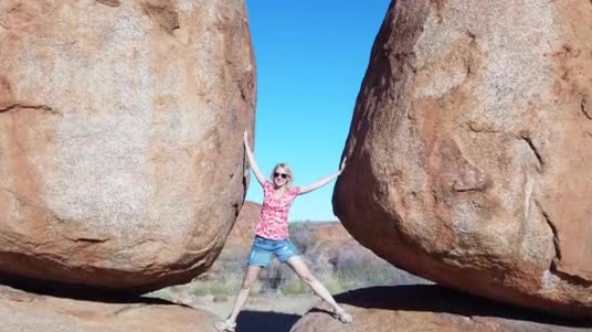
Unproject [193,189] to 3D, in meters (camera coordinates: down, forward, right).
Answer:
(0.14, 4.47, -0.62)

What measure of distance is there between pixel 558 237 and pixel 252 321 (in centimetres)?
533

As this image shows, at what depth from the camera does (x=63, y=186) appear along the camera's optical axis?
4235mm

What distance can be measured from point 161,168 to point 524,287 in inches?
89.7

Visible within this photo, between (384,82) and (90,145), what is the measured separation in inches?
75.8

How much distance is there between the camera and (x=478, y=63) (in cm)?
430

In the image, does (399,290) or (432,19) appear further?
(399,290)

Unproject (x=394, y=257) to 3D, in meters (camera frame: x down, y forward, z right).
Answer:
(0.62, 4.98, 0.67)

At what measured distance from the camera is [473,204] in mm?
4251

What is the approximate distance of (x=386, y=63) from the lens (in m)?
4.94

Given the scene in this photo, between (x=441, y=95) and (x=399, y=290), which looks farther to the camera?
(x=399, y=290)

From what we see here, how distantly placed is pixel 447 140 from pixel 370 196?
2.16 ft

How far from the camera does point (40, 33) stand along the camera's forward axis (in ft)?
14.2

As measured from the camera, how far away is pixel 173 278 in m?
4.89

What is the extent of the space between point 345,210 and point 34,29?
7.70ft

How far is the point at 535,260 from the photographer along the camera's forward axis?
4274mm

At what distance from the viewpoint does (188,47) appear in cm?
457

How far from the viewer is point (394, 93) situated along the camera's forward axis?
463cm

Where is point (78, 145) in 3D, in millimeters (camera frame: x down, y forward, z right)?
(-121, 4253, -1255)

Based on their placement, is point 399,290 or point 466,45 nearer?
point 466,45

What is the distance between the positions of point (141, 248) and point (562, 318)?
2722 millimetres
